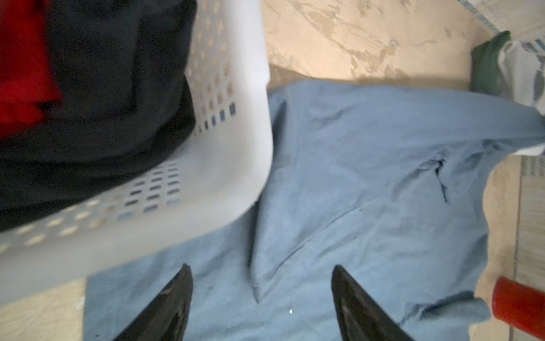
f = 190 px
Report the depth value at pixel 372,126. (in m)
Pixel 372,126 sits about 0.278 meters away.
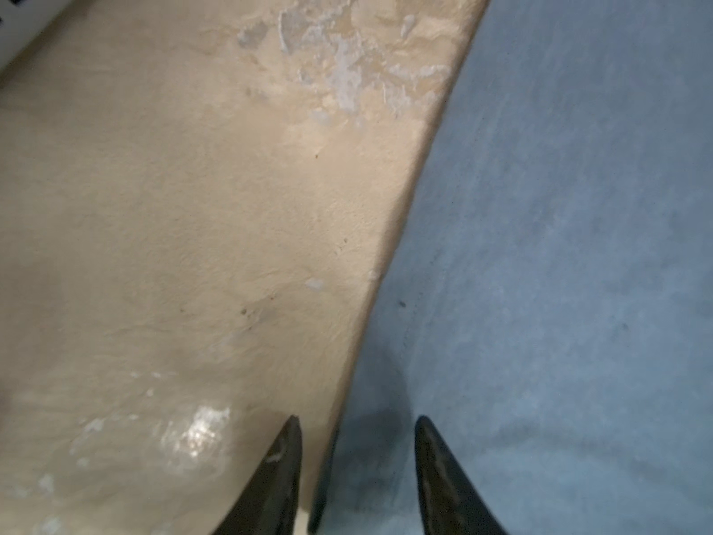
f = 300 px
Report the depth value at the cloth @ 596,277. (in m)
The cloth @ 596,277 sits about 0.113 meters away.
